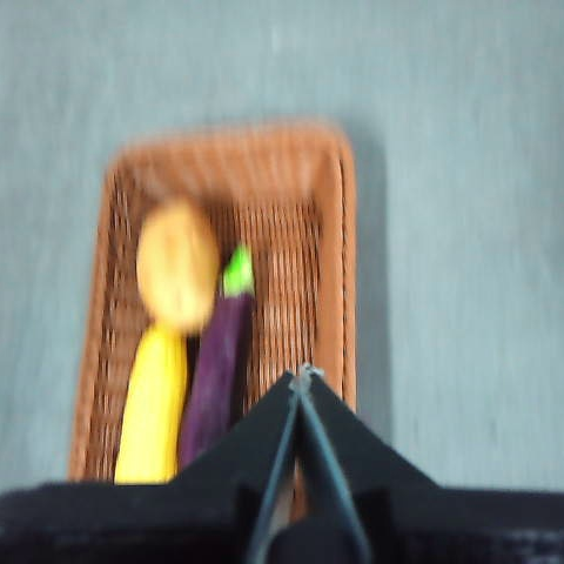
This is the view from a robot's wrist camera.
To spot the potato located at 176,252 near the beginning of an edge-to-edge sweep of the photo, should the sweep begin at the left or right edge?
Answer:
left
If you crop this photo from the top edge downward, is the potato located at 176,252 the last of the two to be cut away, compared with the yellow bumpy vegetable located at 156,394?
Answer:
no
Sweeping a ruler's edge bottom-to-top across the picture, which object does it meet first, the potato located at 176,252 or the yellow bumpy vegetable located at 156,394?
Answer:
the yellow bumpy vegetable
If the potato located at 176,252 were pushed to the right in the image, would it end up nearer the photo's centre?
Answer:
yes
